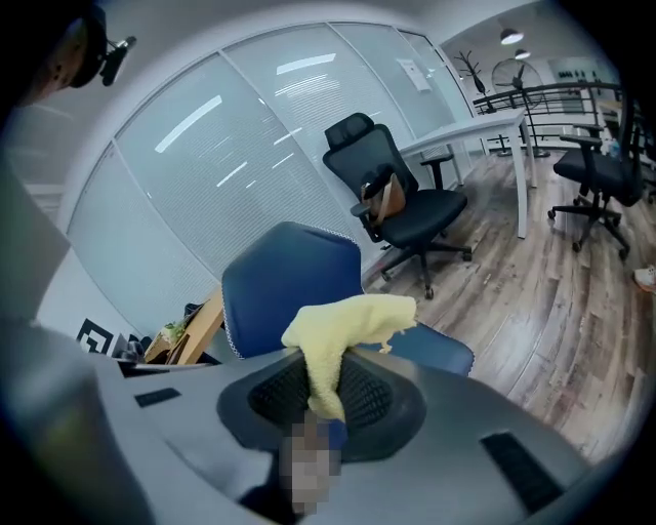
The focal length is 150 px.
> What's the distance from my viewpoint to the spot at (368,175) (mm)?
The camera sees the spot at (368,175) at a depth of 918 mm.
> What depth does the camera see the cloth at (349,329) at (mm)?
The estimated depth of the cloth at (349,329) from the camera is 96 mm.
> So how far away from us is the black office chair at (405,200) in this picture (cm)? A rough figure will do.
From the lens, the black office chair at (405,200) is about 90 cm away.
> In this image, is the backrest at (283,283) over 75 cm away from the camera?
No.
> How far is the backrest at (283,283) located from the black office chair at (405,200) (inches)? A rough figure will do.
The vector from the backrest at (283,283) to the black office chair at (405,200) has a length of 36 in.
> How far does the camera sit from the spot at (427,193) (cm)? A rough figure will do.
Seen from the camera, the spot at (427,193) lies at a depth of 82 cm.
